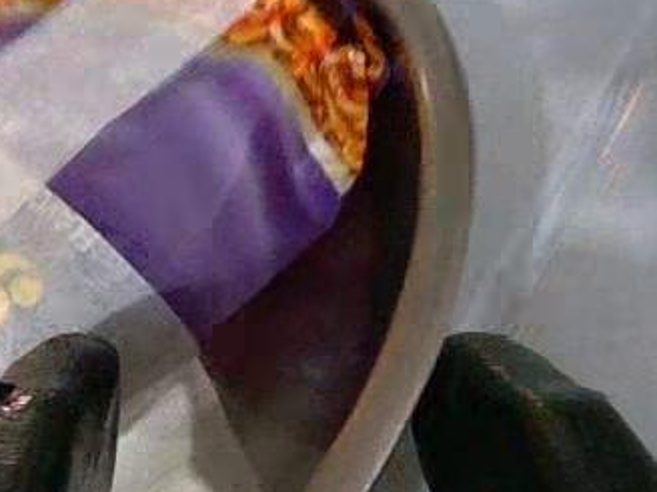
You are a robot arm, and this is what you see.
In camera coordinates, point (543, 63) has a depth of 14.7 cm.
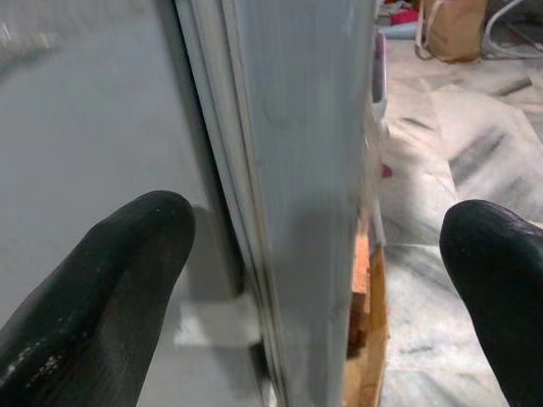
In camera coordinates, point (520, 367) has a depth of 7.0 cm.
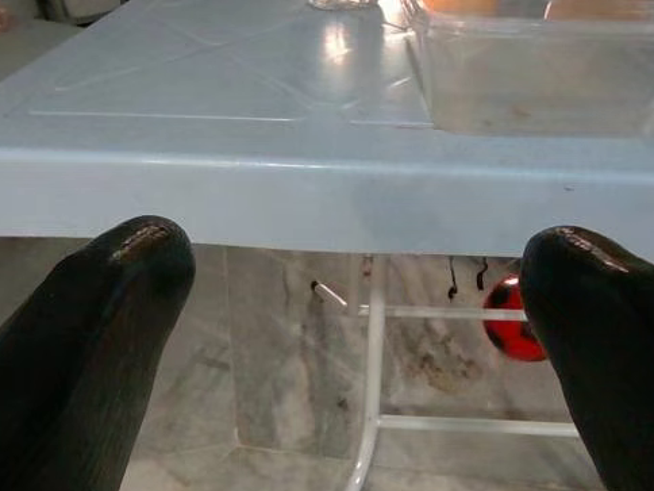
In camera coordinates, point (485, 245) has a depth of 20.9 cm.
